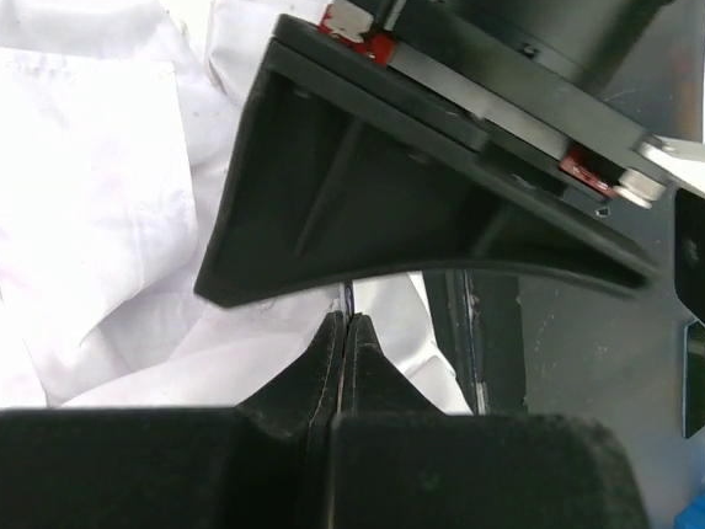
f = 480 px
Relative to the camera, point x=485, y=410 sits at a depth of 42.6cm.
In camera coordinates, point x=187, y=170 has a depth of 23.5cm.
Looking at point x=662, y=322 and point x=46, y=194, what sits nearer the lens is point x=46, y=194.
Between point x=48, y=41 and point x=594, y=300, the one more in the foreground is point x=48, y=41.
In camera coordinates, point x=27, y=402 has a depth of 21.2cm.
